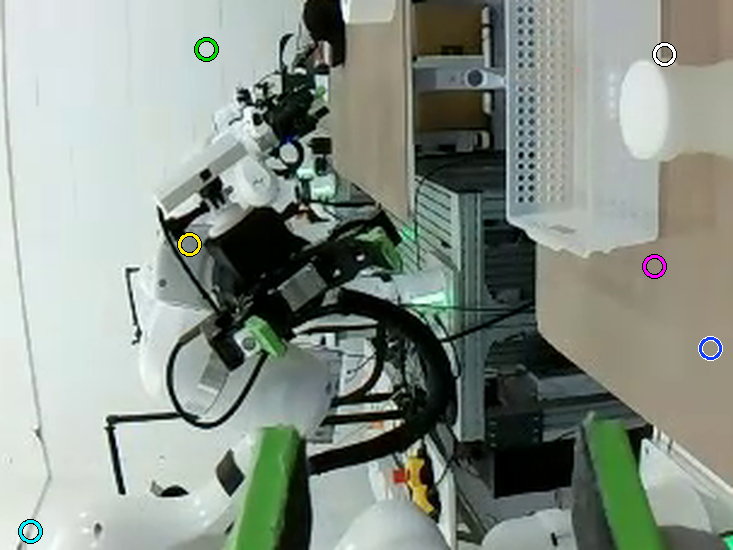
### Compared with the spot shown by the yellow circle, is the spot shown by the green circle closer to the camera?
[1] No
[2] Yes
[1] No

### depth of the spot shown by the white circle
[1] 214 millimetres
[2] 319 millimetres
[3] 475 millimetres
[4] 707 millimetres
[4] 707 millimetres

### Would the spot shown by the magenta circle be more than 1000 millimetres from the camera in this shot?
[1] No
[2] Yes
[1] No

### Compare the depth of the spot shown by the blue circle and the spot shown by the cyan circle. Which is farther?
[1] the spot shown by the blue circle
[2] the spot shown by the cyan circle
[2] the spot shown by the cyan circle

